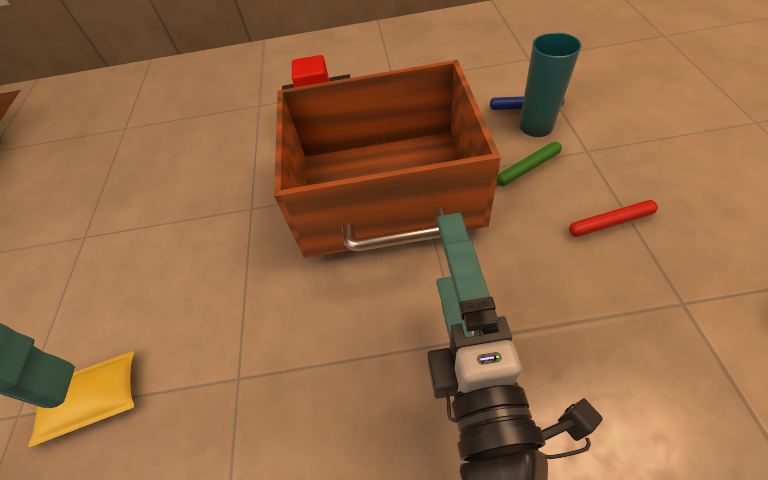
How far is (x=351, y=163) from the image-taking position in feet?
2.315

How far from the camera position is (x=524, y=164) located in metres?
0.685

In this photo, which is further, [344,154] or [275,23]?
[275,23]

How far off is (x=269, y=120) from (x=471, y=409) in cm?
73.0

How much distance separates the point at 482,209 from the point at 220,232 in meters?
0.436

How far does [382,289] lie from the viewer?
59.9 cm

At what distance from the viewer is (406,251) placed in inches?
24.96

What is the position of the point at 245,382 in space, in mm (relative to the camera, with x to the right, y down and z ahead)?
(-184, 189, 540)

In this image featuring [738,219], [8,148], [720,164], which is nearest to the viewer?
[738,219]

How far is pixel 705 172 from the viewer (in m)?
0.663

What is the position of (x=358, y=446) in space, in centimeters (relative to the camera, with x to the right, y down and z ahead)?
(-3.0, 24.4, 48.1)

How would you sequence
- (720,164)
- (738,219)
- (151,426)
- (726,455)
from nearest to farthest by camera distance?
(726,455) → (151,426) → (738,219) → (720,164)

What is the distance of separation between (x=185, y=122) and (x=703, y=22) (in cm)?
116.5

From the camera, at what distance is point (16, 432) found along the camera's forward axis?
1.748 feet

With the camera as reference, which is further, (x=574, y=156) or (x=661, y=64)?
(x=661, y=64)

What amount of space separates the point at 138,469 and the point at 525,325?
0.515 metres

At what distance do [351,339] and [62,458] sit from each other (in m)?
0.385

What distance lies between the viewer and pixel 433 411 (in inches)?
19.49

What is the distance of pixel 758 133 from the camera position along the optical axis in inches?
27.55

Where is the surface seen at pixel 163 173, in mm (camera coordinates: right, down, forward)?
(-432, -130, 799)

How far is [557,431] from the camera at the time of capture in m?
0.341

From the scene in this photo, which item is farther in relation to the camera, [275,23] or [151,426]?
[275,23]

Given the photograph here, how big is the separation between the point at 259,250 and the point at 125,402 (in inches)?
10.67
